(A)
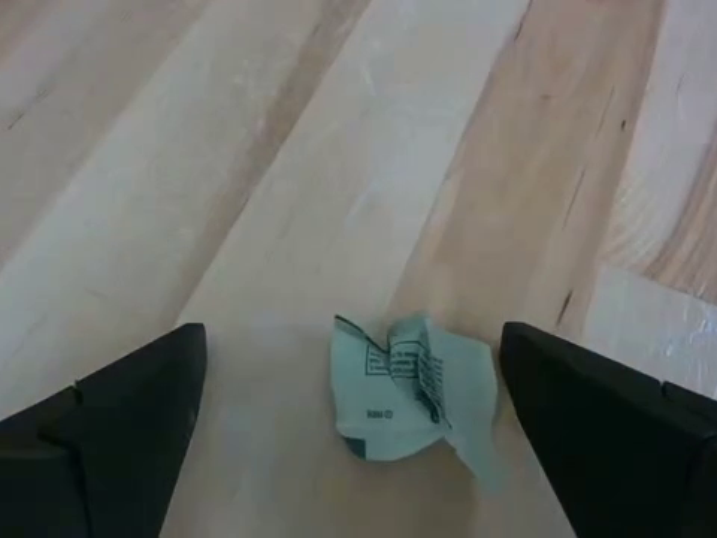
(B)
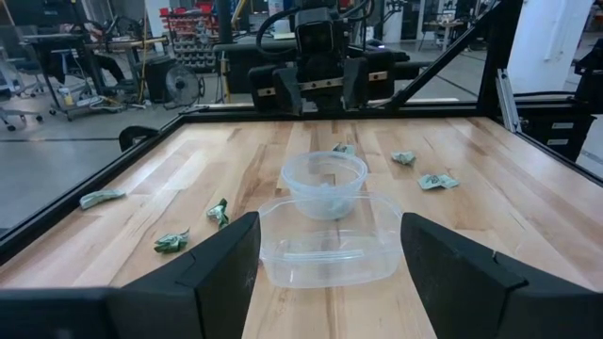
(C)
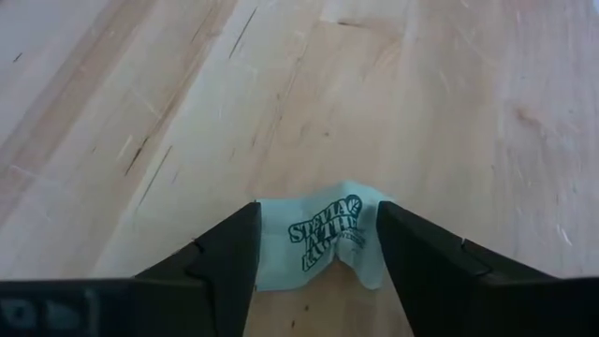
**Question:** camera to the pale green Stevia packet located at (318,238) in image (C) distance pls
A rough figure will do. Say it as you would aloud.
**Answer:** one hundred one millimetres

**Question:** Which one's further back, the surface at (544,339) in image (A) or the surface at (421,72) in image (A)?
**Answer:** the surface at (421,72) in image (A)

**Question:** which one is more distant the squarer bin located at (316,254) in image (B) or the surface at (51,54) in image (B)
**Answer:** the surface at (51,54) in image (B)

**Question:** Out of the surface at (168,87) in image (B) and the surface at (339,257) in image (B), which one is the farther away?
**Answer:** the surface at (168,87) in image (B)

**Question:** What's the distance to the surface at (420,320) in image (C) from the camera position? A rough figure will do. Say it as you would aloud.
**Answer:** seventy-nine millimetres

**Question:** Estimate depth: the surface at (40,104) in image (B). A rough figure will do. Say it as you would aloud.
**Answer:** three thousand two hundred forty-two millimetres

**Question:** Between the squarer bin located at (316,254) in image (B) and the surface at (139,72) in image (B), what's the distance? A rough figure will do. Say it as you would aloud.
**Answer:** three thousand six hundred fifty-two millimetres

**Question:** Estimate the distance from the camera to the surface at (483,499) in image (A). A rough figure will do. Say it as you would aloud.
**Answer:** one hundred millimetres

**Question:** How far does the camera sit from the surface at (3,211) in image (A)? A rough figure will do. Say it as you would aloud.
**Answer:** one hundred sixteen millimetres

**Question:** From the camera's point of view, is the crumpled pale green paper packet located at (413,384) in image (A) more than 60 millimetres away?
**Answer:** yes

